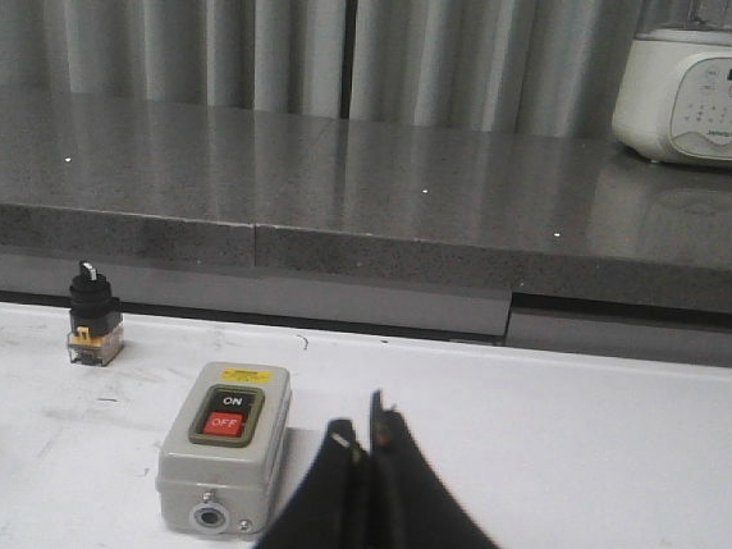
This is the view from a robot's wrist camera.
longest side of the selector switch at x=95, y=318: 2.9 inches
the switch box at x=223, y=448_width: 2.7 inches
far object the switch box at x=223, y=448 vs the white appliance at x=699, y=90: The white appliance
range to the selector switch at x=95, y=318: 18.4 inches
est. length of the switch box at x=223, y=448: 4.1 inches
